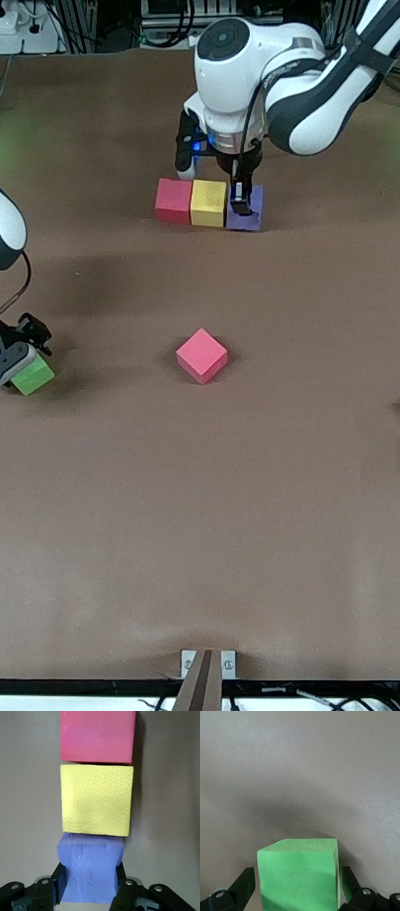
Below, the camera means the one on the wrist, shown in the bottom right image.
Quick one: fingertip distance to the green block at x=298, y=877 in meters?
0.050
